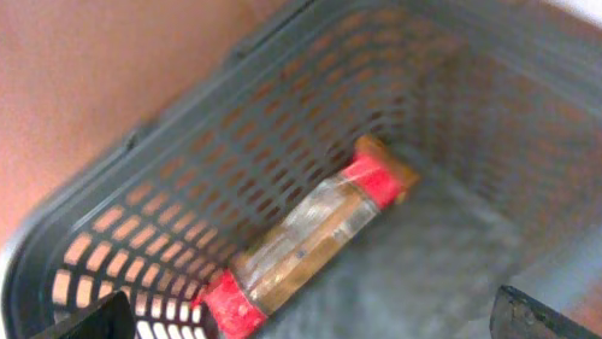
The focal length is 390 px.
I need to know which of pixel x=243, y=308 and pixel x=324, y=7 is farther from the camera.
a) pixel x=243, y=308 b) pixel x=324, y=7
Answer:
a)
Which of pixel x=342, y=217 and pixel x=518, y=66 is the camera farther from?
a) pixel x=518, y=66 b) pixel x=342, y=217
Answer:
b)
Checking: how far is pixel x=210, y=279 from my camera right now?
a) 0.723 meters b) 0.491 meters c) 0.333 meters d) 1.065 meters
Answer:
b)
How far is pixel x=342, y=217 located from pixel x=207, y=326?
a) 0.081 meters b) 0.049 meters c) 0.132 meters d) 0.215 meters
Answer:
d)
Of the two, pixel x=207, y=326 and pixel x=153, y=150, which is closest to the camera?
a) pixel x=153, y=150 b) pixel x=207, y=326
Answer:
a)
